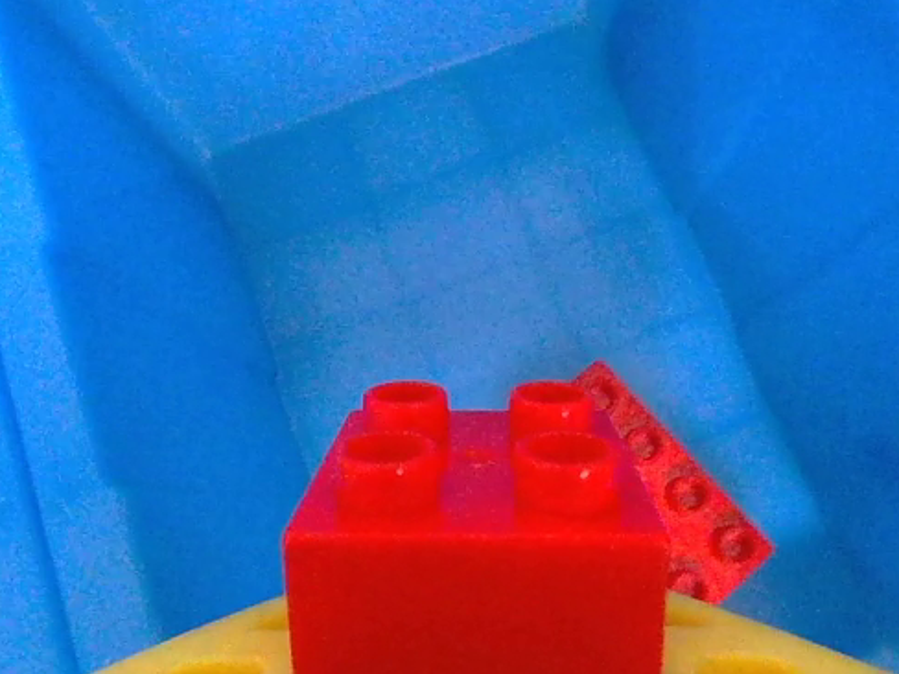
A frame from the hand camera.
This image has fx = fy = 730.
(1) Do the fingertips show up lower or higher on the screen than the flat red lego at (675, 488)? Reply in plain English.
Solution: In the camera image, the fingertips appear lower than the flat red lego at (675, 488).
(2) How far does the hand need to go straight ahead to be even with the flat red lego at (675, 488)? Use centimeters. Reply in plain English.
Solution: Along where the gripper points, the separation between its tips and the flat red lego at (675, 488) is 7.7 cm.
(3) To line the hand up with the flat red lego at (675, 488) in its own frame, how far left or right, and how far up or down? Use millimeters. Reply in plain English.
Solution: To center the flat red lego at (675, 488) on the tool axis, the gripper moves 50 mm to the right and 36 mm down.
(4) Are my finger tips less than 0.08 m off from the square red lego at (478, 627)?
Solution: Yes
